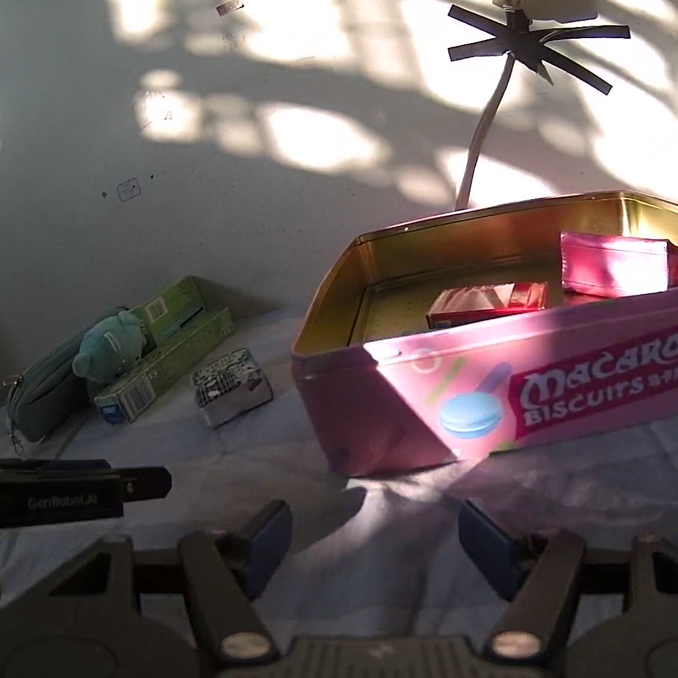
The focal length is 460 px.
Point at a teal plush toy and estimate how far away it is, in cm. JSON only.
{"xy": [109, 346], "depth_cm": 37.7}
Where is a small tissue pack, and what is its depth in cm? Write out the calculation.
Position in the image: (232, 386)
Endpoints: (196, 404), (263, 370)
Span in the image = √((263 − 196)² + (404 − 370)²) = 75 px
Physical span ≈ 5.6 cm
Depth = focal length × physical span ÷ span in the image = 460 × 5.6 ÷ 75 = 34.3 cm
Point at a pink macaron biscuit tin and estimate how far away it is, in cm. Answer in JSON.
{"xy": [585, 386], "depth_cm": 19.9}
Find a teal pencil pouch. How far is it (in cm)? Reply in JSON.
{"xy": [41, 399], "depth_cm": 37.6}
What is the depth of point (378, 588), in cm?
17.7
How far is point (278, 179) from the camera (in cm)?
47.8
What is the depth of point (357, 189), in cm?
48.5
